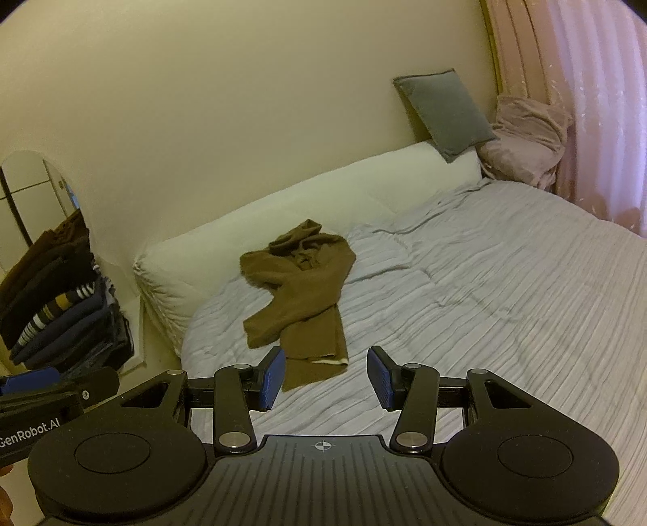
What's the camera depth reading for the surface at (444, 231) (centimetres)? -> around 90.3 centimeters
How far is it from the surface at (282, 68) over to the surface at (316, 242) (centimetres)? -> around 63.1 centimeters
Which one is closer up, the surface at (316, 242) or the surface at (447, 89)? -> the surface at (316, 242)
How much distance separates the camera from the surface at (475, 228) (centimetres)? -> around 87.2 centimeters
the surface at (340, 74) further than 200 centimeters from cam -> no
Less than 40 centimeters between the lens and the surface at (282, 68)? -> no
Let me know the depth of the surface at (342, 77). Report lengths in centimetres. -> around 95.0 centimeters
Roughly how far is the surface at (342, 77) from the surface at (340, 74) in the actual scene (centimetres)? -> around 1.6 centimeters
